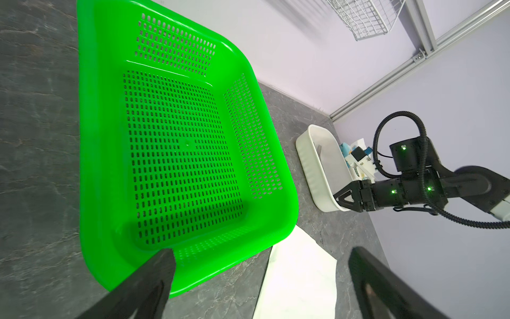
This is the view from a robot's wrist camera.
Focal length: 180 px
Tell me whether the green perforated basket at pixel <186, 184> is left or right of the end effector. left
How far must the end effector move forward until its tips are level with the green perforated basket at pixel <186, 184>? 0.183 m
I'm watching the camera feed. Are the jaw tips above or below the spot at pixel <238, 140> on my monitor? below
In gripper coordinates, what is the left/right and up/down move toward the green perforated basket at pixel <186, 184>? 0.113 m left, 0.081 m down
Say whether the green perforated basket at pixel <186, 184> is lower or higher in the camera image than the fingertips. higher
